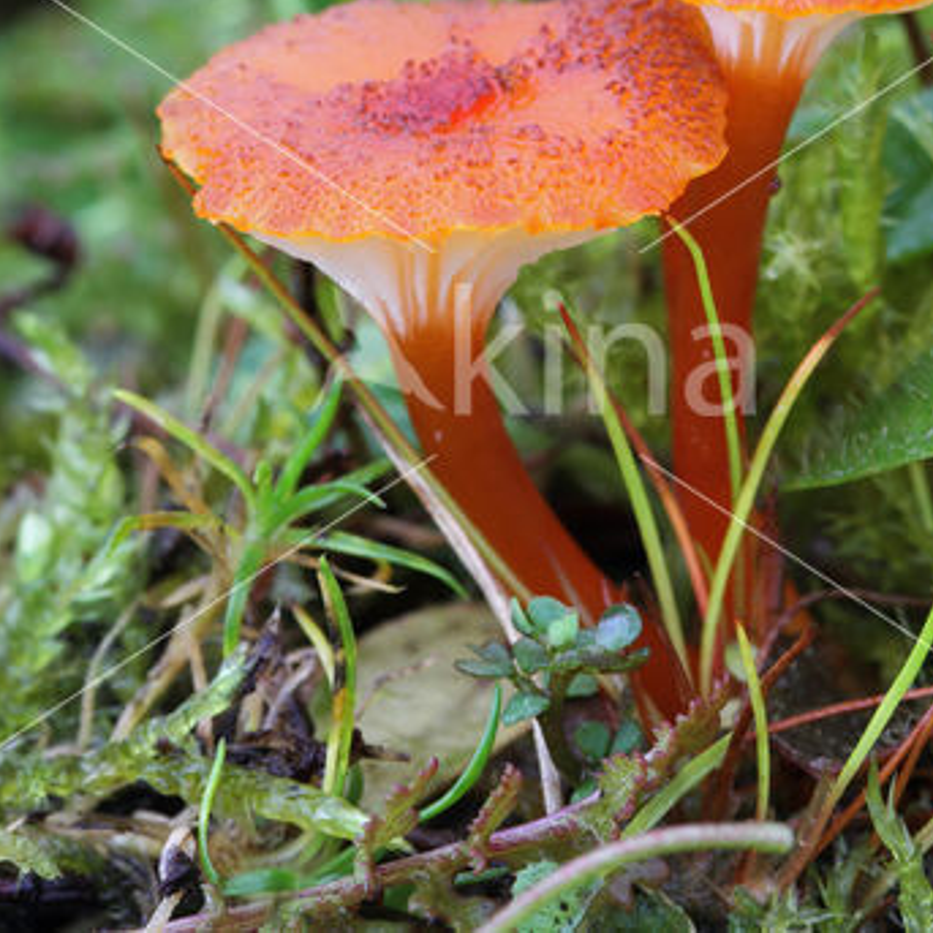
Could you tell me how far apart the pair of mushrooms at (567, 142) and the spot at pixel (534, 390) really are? 2.8 centimetres
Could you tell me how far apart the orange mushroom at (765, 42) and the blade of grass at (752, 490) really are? 1.8 centimetres
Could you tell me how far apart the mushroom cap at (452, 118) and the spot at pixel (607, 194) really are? 0.8 centimetres
